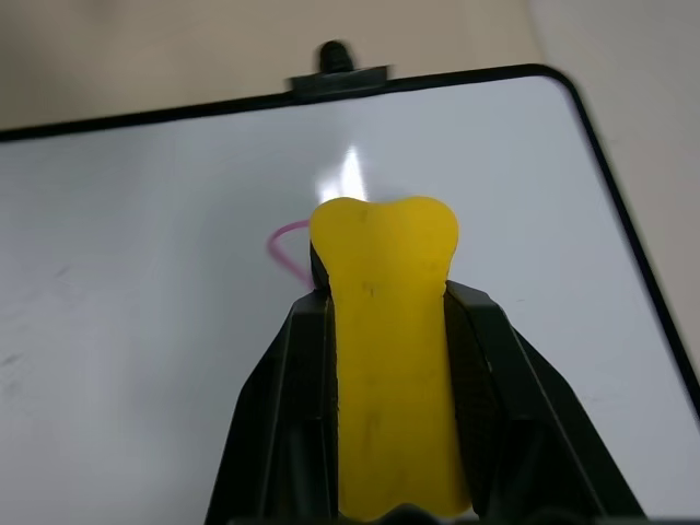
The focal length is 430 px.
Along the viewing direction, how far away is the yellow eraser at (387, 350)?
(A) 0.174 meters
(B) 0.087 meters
B
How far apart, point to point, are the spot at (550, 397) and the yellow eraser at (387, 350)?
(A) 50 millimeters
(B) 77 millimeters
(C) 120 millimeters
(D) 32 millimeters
D
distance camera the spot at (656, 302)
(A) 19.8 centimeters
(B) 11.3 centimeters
B
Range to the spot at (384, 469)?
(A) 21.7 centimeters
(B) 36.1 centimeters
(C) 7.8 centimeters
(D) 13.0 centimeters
C
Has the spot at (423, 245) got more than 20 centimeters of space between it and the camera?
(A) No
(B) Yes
A
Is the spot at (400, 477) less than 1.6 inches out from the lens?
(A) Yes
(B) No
B
